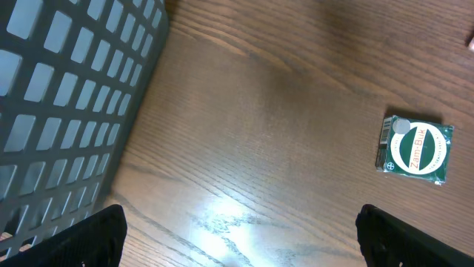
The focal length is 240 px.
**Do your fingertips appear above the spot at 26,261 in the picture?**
yes

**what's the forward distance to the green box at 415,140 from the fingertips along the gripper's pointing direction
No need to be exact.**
approximately 0.16 metres

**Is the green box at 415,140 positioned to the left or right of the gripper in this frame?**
right

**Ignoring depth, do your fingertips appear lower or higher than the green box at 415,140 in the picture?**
lower

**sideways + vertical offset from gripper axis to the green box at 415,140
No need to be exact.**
right: 0.19 metres / down: 0.05 metres

